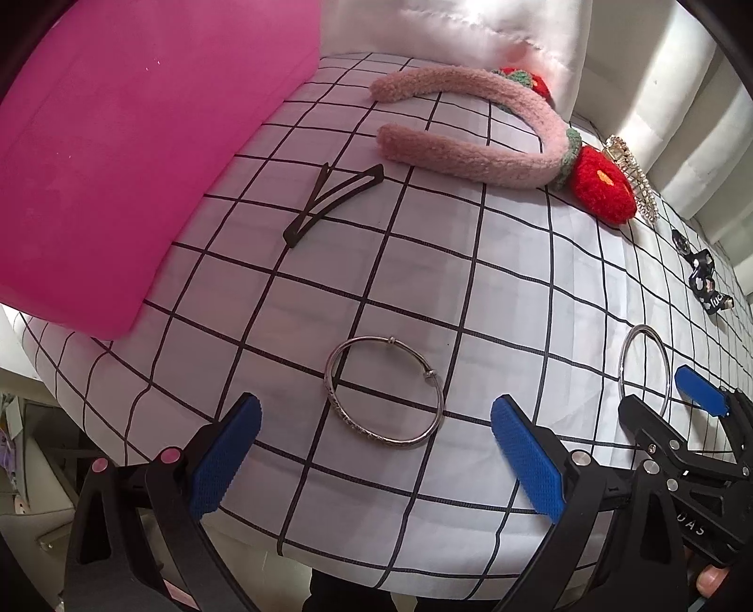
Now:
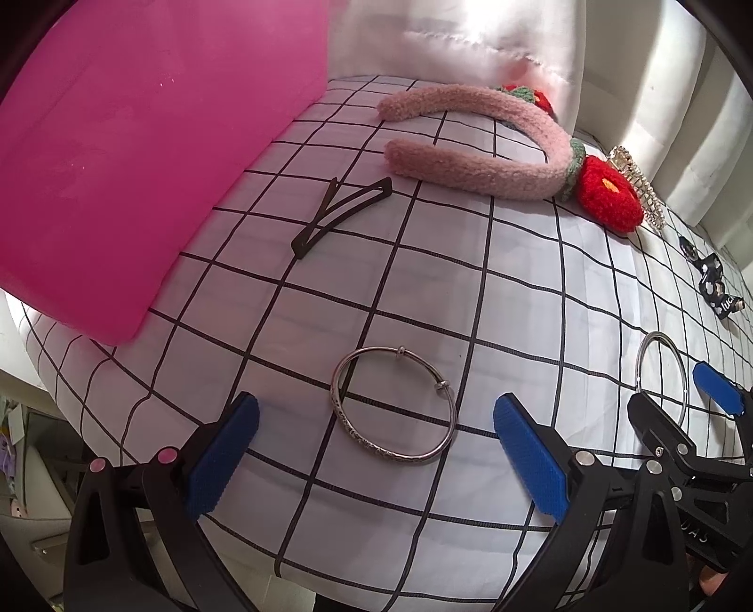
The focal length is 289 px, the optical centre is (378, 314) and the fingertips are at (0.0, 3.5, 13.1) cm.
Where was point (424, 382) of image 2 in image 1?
[413, 370]
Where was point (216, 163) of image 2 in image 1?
[205, 151]
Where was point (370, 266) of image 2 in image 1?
[361, 255]
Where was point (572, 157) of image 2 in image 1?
[567, 147]
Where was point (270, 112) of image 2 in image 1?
[260, 94]
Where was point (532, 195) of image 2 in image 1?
[525, 184]
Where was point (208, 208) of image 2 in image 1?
[198, 196]
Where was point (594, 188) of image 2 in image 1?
[588, 179]
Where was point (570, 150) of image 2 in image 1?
[566, 140]
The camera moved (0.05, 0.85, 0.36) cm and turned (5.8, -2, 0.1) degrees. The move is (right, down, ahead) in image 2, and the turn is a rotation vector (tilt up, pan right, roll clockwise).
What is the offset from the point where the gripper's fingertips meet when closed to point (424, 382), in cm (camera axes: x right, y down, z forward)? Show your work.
Match in image 1: (413, 370)
Lens distortion: small
Corrected for the turn = (413, 370) rotated by (-5.8, 2, -0.1) degrees = (424, 401)
Disparity in y = 401 - 382 = 19 px
Pixels from centre = 401 - 314 = 87 px
Depth = (focal length * move down - pixels from centre * move ahead) / disparity = (289 * 0.85 - 87 * 0.36) / 19 = (245.65 - 31.32) / 19 = 214.33 / 19 = 11.3 cm
Right of the camera = (x - centre x) * depth / focal length = (424 - 378) * 11.3 / 289 = 1.8 cm
Down from the camera = (y - centre y) * depth / focal length = (382 - 314) * 11.3 / 289 = 2.7 cm
From the fingertips = (right, down, depth) - fingertips = (1.8, 2.7, 11.3) - (0.0, 3.5, 13.1) = (1.8, -0.8, -1.8) cm
If I closed now, would that point be between the fingertips? maybe
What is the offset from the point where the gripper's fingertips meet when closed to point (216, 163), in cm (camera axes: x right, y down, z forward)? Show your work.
Match in image 1: (205, 151)
Lens distortion: too large to triangulate
Depth by eye ≈ 13.8 cm
Right of the camera ≈ -9.8 cm
Down from the camera ≈ -9.2 cm
From the fingertips = (right, down, depth) - fingertips = (-9.8, -9.2, 13.8) - (0.0, 3.5, 13.1) = (-9.8, -12.7, 0.7) cm
If I closed now, would that point be between the fingertips? no
